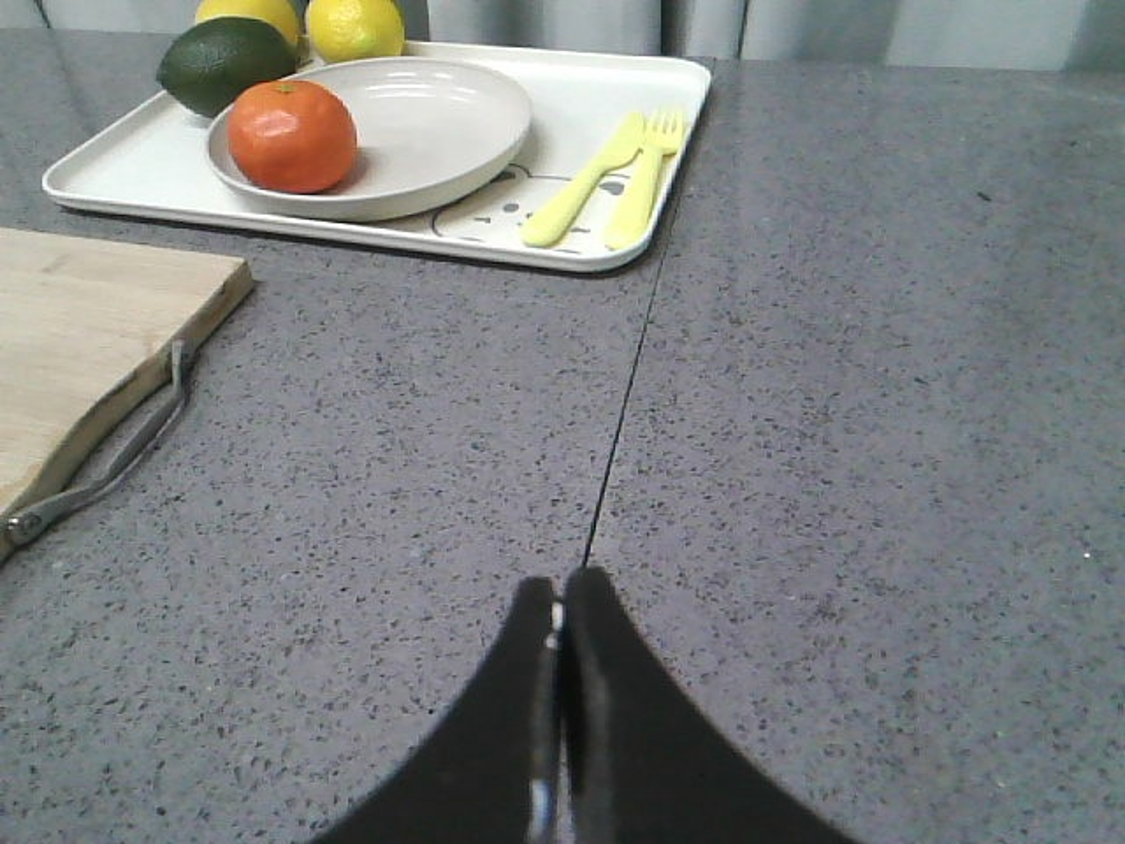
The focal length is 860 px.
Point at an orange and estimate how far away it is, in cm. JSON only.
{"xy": [290, 130], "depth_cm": 47.8}
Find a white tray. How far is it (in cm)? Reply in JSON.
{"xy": [143, 167], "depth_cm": 55.9}
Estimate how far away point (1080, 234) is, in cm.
46.0
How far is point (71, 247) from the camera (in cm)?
46.4
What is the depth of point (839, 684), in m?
0.275
